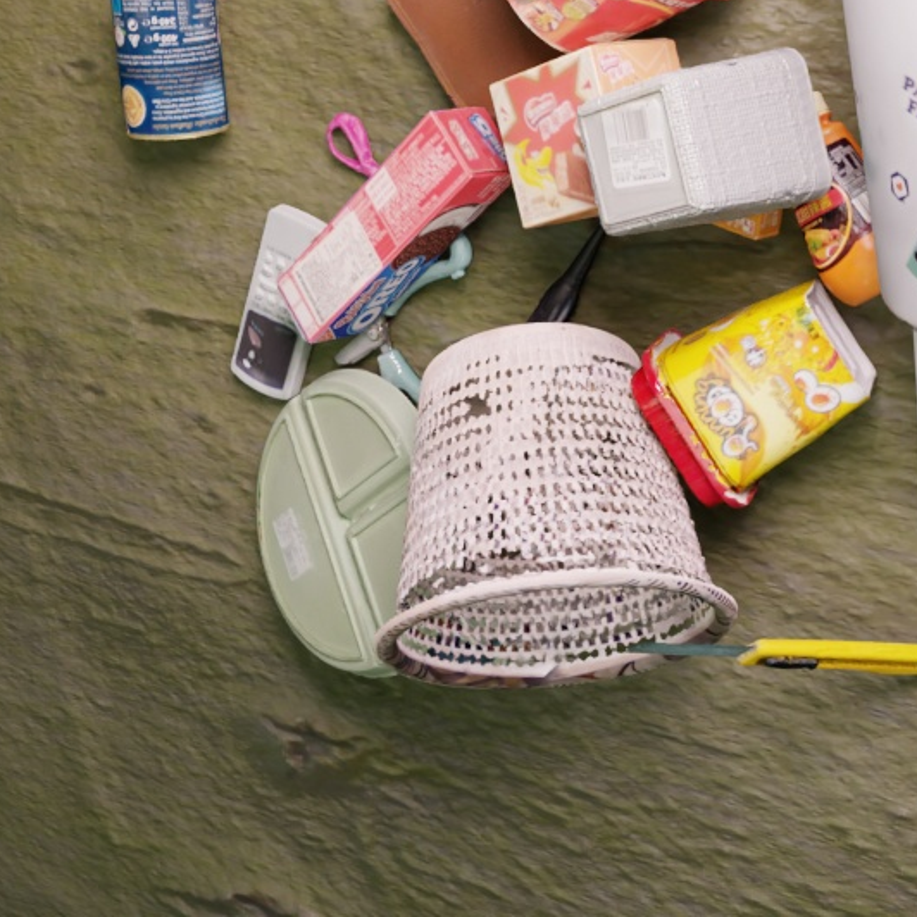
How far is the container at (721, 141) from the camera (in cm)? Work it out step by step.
Edge pixels: (588, 168), (819, 117)
Physical size: about 13.4 cm
Size in pixels = sqrt((819 - 588)^2 + (168 - 117)^2) = 237 px
Focal length: about 1580 px
Distance from the camera = focal length * physical size / size in pixels = 1580 * 13.4 / 237 = 89.3 cm
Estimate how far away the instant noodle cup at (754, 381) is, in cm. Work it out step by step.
Edge pixels: (661, 444), (849, 328)
Physical size: about 14.1 cm
Size in pixels = sqrt((849 - 661)^2 + (444 - 328)^2) = 221 px
Distance from the camera = focal length * physical size / size in pixels = 1580 * 14.1 / 221 = 100.8 cm
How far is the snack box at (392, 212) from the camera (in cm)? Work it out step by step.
Edge pixels: (493, 124), (296, 324)
Physical size: about 19.3 cm
Size in pixels = sqrt((493 - 296)^2 + (324 - 124)^2) = 281 px
Distance from the camera = focal length * physical size / size in pixels = 1580 * 19.3 / 281 = 108.5 cm
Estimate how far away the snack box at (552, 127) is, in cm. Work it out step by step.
Edge pixels: (492, 111), (679, 63)
Physical size: about 11.9 cm
Size in pixels = sqrt((679 - 492)^2 + (111 - 63)^2) = 193 px
Distance from the camera = focal length * physical size / size in pixels = 1580 * 11.9 / 193 = 97.4 cm
